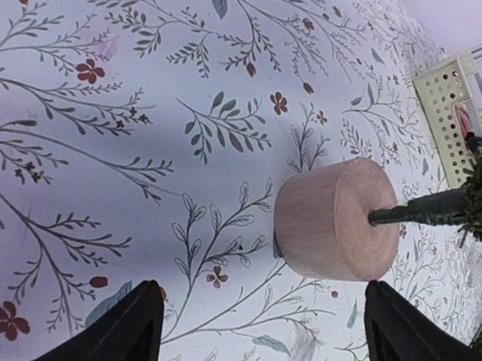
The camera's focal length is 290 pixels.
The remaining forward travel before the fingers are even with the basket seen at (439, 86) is 32.3 cm.
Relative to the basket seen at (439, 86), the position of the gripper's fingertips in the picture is lower.
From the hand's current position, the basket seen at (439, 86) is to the right.
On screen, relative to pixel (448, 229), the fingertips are lower.
